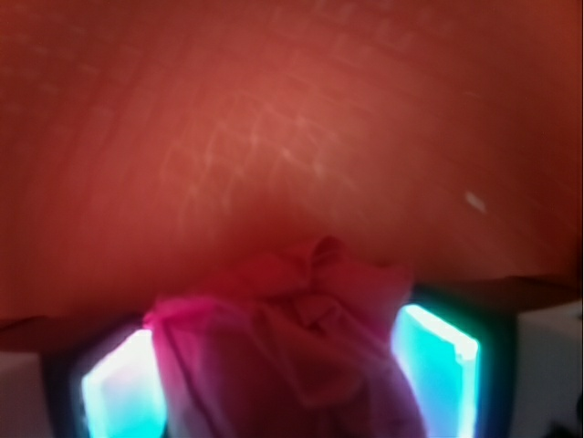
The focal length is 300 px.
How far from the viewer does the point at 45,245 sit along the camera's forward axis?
8.1 centimetres

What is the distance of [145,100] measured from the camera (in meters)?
0.081

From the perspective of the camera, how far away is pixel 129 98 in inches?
3.19

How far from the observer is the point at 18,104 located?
7.8 centimetres

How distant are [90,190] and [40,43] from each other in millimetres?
45

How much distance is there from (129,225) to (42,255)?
0.087ft

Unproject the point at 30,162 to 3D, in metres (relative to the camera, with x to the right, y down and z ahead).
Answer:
(-0.070, -0.017, 0.080)

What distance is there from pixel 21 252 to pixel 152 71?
63 mm

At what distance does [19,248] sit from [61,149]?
0.031 metres

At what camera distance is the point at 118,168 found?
3.24 inches

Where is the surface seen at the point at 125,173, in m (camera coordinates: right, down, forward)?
(-0.042, -0.014, 0.082)

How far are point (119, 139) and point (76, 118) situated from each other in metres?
0.014

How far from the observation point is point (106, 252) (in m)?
0.083

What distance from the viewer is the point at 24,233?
8.0cm

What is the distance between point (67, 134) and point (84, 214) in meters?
0.023

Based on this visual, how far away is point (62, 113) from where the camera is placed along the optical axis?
0.080 m

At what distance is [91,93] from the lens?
3.15 inches

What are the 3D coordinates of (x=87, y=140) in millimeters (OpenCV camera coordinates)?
(-53, -23, 81)
